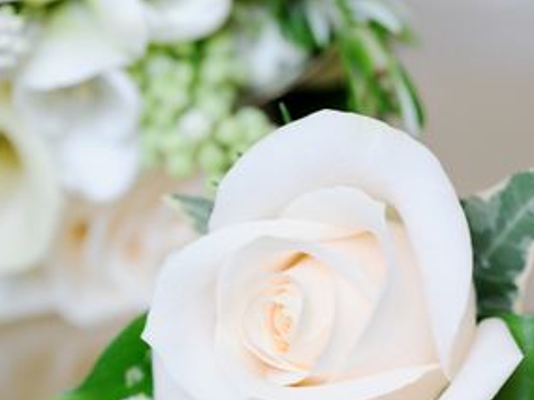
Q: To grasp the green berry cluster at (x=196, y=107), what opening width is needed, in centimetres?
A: 2.4 centimetres
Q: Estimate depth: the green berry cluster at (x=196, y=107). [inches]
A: 17.5 inches
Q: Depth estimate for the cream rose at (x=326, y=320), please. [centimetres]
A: 35.9 centimetres
